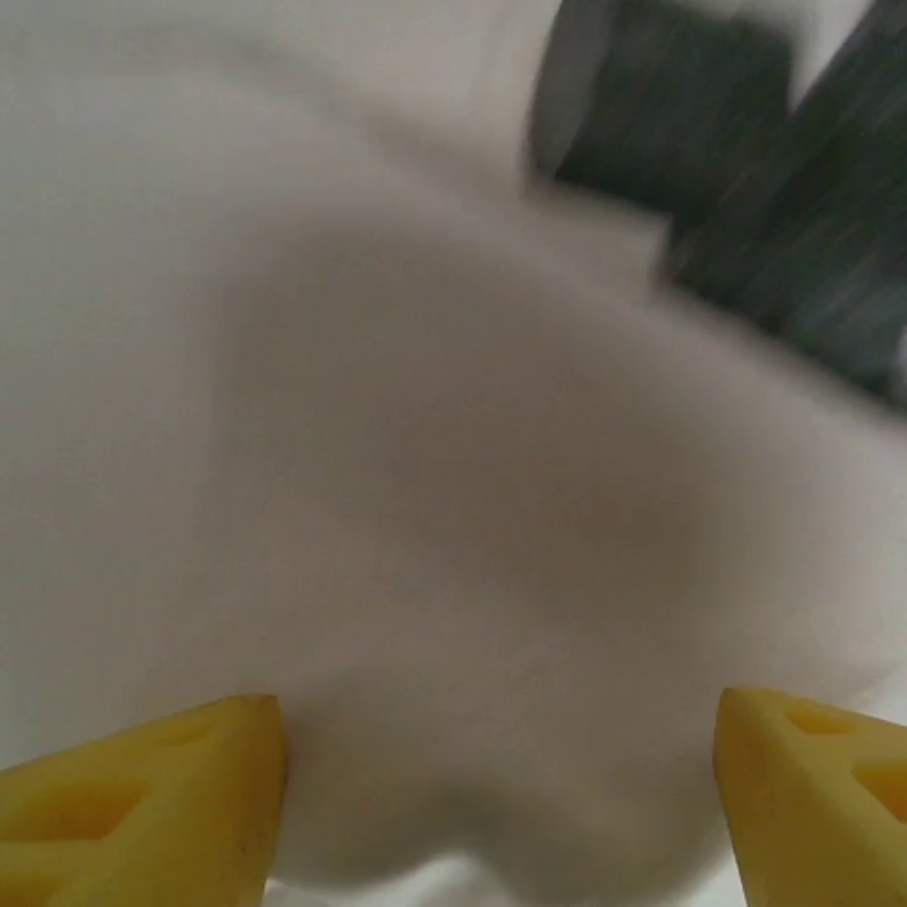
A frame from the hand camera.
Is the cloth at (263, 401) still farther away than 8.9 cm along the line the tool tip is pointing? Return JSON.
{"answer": false}
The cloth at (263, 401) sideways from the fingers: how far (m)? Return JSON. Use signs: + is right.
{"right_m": -0.039}
